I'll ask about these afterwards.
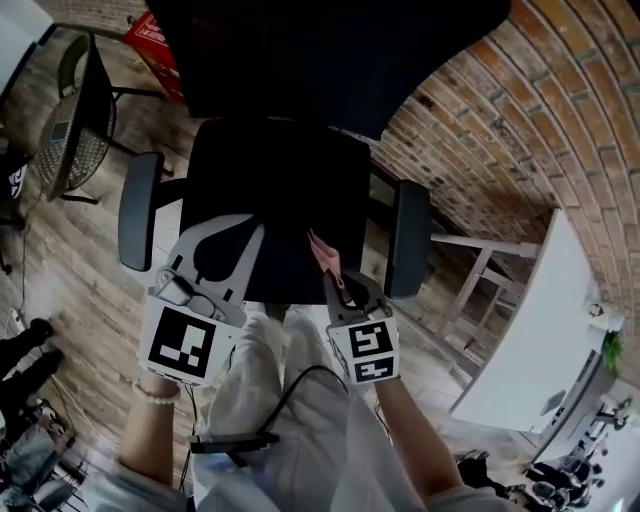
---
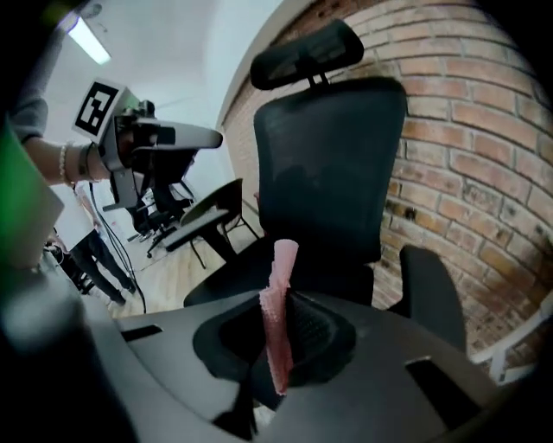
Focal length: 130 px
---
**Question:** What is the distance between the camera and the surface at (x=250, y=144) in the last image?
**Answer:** 46.7in

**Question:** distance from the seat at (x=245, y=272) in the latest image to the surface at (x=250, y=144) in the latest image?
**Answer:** 48.5in

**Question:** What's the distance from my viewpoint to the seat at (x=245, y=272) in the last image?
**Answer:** 17.5in

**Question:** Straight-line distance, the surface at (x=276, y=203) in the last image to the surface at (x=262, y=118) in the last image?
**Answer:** 14.3in

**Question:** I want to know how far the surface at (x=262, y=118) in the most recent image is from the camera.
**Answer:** 17.7in

